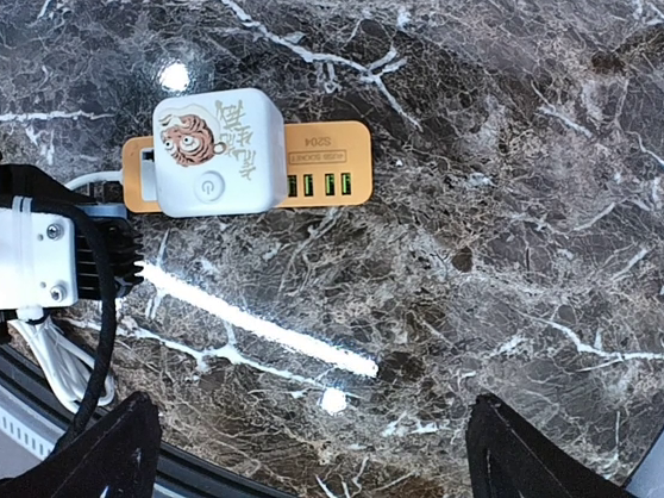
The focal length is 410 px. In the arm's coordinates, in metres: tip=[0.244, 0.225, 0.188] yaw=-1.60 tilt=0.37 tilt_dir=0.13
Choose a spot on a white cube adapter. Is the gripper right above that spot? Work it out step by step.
White cube adapter: at (212, 151)
Going straight down, the gripper lands at: (332, 268)
Gap right in the picture: about -0.051 m
Gap up in the picture: about 0.072 m
Picture right, in the arm's axes = (cos(yaw), sin(yaw)) = (cos(-1.60), sin(-1.60)) = (-0.029, -1.000)
Picture up, in the arm's axes = (-sin(yaw), cos(yaw)) = (1.000, -0.029)
Move = gap right * picture right + gap up * picture up = -0.051 * (-0.029, -1.000) + 0.072 * (1.000, -0.029) = (0.073, 0.049) m
New position = tip + move = (0.244, 0.225) + (0.073, 0.049) = (0.317, 0.274) m
Length of the move = sqrt(0.073^2 + 0.049^2) = 0.088 m
Lined up (within 0.02 m)? 0.088 >= 0.02, so no
